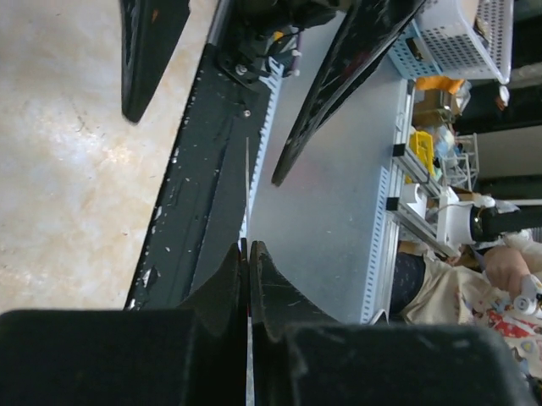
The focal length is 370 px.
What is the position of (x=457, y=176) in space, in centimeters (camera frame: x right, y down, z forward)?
(180.0, -25.8, 363.5)

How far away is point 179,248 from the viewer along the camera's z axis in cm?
38.3

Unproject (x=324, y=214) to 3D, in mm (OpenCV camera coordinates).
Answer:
(86, 19, 604)

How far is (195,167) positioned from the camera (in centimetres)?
40.2

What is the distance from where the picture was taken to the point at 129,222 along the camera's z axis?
34.2 cm

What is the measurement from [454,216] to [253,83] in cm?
72.2

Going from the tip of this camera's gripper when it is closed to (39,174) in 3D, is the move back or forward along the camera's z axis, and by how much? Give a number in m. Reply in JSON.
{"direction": "forward", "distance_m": 0.133}

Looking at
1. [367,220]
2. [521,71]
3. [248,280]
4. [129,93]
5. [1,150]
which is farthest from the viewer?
[521,71]

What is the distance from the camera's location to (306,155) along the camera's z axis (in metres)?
0.567

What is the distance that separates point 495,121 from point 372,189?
4100 mm

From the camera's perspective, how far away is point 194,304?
8.3 cm

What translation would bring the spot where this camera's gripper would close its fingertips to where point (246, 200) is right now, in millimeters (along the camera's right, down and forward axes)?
(-23, -22, 310)

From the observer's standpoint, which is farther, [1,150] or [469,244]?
[469,244]

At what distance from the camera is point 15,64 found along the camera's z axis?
27.0cm

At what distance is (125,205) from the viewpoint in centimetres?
34.0

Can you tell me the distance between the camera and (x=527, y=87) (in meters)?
3.990

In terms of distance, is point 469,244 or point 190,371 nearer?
point 190,371

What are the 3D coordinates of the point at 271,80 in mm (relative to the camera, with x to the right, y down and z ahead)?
(0, -169, 506)

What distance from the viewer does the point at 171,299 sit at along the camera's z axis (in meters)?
0.372

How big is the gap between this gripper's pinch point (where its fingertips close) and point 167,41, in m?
0.098

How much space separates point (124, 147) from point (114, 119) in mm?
27

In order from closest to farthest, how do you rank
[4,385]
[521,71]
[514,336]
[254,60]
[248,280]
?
[4,385]
[248,280]
[254,60]
[514,336]
[521,71]

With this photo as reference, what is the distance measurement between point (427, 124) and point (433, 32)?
2.715 m

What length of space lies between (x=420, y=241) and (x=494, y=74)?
1.605 ft

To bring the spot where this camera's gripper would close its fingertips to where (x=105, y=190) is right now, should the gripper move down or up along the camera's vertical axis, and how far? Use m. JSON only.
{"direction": "up", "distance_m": 0.031}

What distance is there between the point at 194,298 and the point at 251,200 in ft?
1.259
